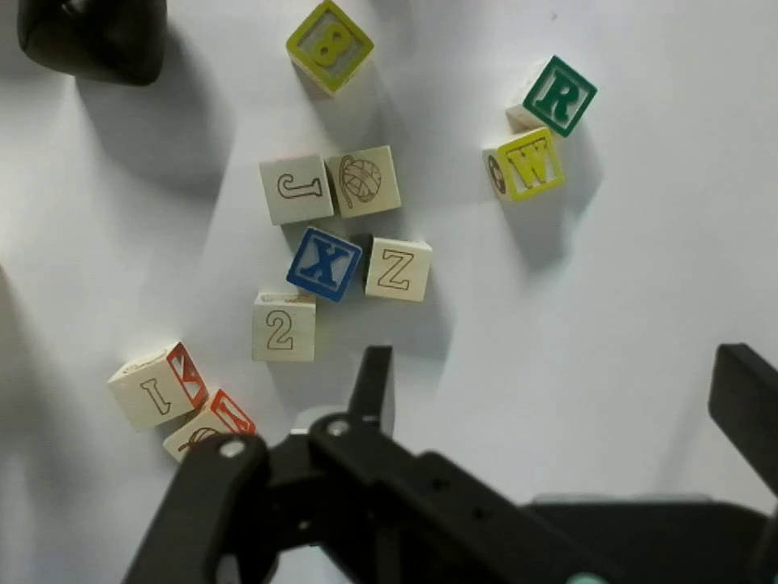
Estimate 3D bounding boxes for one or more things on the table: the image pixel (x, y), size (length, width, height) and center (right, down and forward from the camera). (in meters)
wooden letter block: [161, 387]; [0.035, 0.033, 0.030]; [-0.114, 0.045, 0.315] m
wooden letter block: [284, 324]; [0.030, 0.029, 0.030]; [-0.052, 0.016, 0.315] m
wooden letter block: [556, 96]; [0.033, 0.032, 0.030]; [0.080, -0.098, 0.303] m
wooden letter block: [527, 165]; [0.033, 0.030, 0.030]; [0.069, -0.067, 0.309] m

